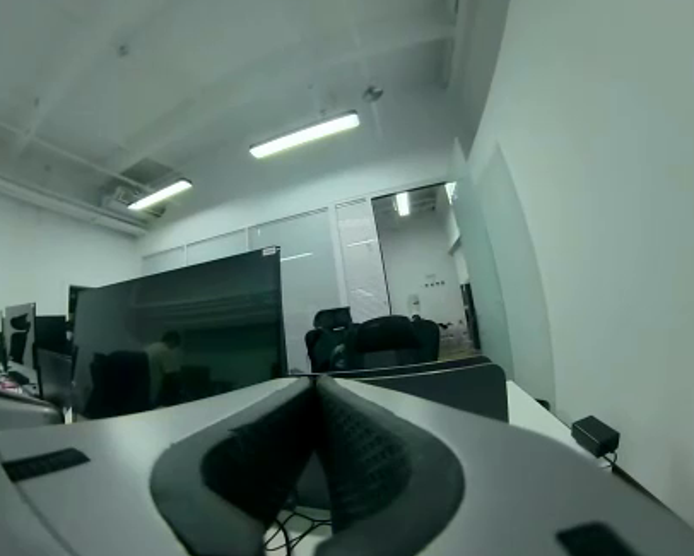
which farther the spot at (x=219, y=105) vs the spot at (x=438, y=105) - The spot at (x=438, y=105)
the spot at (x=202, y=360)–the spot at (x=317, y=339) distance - 1.83 meters
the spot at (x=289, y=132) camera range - 2.53 meters
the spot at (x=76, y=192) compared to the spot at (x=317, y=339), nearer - The spot at (x=317, y=339)
